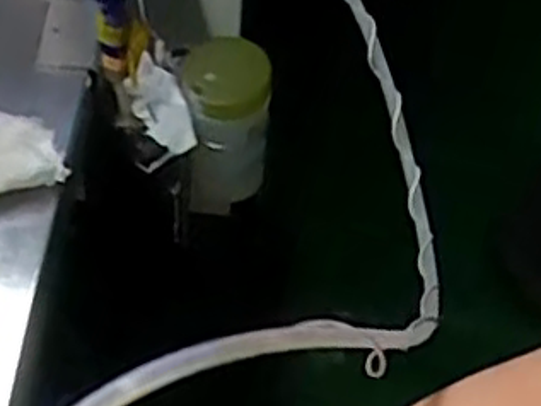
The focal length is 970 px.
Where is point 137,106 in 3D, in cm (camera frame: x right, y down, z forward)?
(-11.2, -8.1, 81.5)

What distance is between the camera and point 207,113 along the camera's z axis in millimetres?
830

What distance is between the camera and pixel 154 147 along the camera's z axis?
2.718 ft

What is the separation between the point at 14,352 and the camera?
59.2 cm

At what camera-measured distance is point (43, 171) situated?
2.197ft

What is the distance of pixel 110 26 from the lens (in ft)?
2.456

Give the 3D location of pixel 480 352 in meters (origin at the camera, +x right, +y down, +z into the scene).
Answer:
(0.375, 0.268, 1.751)

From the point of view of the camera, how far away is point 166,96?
0.829 meters

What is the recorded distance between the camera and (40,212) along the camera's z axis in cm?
68.0

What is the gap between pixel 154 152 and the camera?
2.731 ft

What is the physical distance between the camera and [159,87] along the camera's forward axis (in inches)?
32.46

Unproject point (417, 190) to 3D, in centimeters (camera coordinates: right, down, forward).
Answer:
(7.6, -0.6, 50.8)
